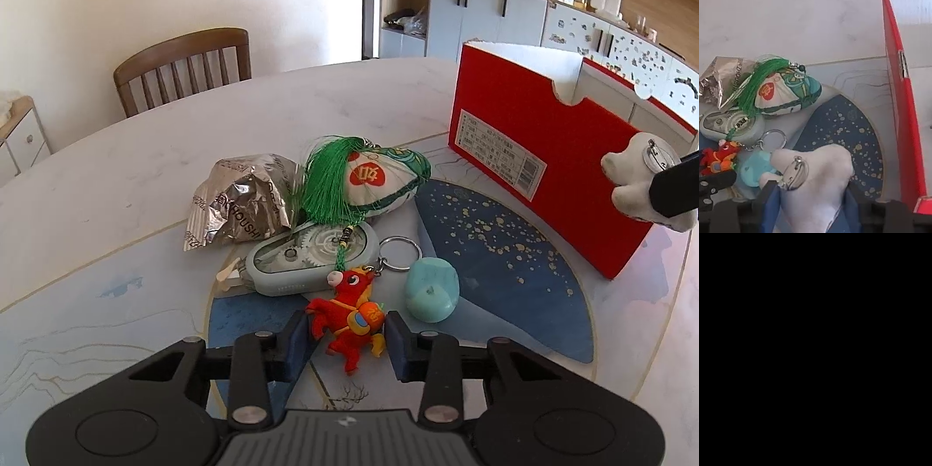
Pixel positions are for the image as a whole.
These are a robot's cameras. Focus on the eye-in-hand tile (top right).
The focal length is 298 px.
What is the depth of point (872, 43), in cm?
38.1
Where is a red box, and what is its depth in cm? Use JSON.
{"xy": [911, 126], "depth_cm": 17.2}
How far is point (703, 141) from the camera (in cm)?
34.0
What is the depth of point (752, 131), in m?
0.312
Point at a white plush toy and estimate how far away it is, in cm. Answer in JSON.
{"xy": [816, 189], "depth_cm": 13.5}
